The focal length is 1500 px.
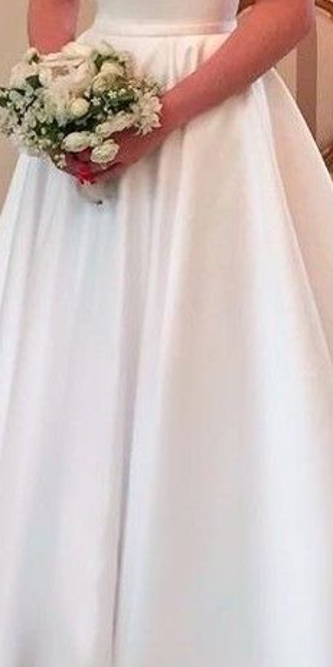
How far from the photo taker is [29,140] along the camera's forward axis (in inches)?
80.4

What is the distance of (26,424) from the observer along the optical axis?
219cm

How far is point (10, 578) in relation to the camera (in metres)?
2.20

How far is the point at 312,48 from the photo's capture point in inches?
160

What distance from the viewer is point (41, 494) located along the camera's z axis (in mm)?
2212

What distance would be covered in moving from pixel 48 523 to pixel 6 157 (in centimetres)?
173

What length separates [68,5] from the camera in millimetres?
2371

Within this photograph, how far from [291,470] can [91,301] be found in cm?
37

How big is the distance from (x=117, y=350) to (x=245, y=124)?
1.22 feet

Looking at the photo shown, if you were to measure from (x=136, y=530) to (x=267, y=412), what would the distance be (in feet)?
0.79

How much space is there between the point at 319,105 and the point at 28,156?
78.3 inches

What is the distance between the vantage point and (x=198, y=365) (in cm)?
208

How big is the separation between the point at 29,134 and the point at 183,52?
27 centimetres

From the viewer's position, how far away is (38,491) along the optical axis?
2209mm

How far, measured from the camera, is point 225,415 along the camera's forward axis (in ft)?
6.90

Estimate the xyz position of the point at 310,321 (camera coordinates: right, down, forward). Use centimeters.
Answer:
(20, -2, 208)

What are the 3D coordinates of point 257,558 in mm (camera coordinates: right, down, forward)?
(126, 308, 2113)

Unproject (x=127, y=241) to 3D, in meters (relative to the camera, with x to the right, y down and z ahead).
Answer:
(-0.05, -0.13, 2.11)
